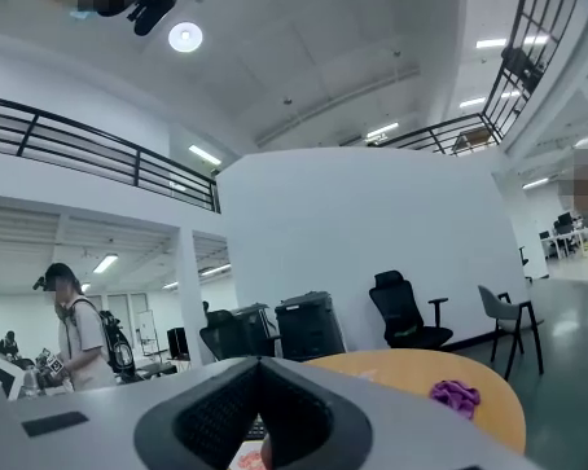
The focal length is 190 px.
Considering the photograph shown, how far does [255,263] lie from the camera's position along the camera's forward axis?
2.78 m

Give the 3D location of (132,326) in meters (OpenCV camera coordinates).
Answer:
(-4.453, 2.481, 3.929)

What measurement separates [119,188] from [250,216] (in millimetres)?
1836

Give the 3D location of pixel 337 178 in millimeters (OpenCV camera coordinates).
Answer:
(582, -760, 2617)

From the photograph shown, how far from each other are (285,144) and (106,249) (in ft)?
17.29

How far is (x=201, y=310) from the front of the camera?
2.25 meters

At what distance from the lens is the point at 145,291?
447.6 cm

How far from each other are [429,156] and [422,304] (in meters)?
1.80

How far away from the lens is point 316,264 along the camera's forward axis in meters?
2.47

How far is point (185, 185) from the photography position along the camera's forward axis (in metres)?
2.84

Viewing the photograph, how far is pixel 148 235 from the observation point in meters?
2.56

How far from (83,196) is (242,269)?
2275 mm

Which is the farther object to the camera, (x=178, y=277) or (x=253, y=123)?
(x=253, y=123)

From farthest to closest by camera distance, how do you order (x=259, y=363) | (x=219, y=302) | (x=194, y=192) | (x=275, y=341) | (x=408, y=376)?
(x=219, y=302) → (x=194, y=192) → (x=275, y=341) → (x=408, y=376) → (x=259, y=363)

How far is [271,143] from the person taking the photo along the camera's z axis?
5599mm

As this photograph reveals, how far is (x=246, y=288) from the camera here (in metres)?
2.76

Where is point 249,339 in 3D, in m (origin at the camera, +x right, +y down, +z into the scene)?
(-0.459, 1.123, 1.865)

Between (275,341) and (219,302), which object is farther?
(219,302)

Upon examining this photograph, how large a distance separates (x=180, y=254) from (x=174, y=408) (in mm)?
2721

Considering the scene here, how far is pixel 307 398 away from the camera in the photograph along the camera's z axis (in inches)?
2.52

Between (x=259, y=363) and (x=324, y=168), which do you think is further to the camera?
(x=324, y=168)

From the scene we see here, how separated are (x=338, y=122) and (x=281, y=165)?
363.8 cm

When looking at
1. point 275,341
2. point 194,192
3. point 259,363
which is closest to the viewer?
point 259,363
